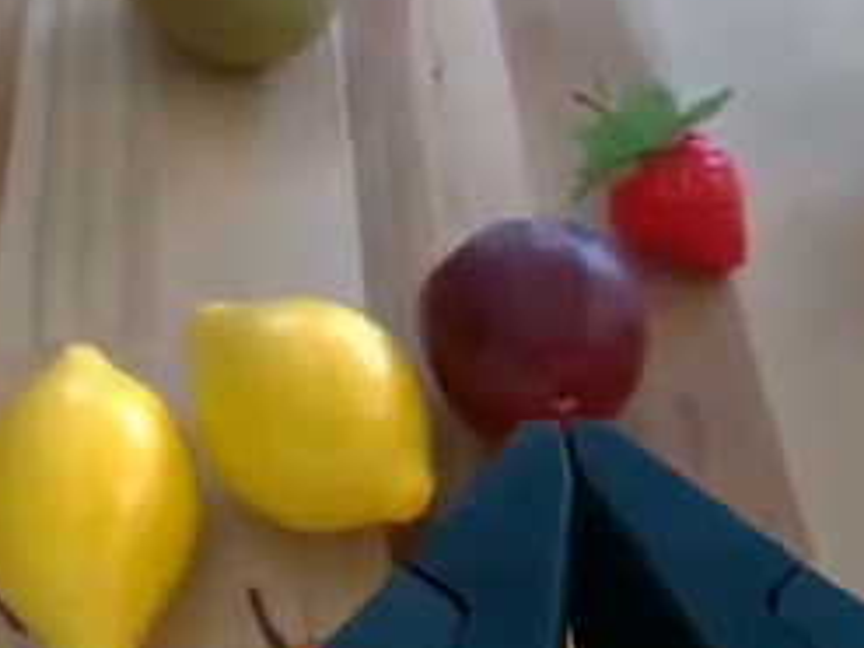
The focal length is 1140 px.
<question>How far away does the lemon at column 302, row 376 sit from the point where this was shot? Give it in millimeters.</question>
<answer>215 mm.</answer>
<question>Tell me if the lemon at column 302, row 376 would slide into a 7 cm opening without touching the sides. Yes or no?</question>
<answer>Yes.</answer>
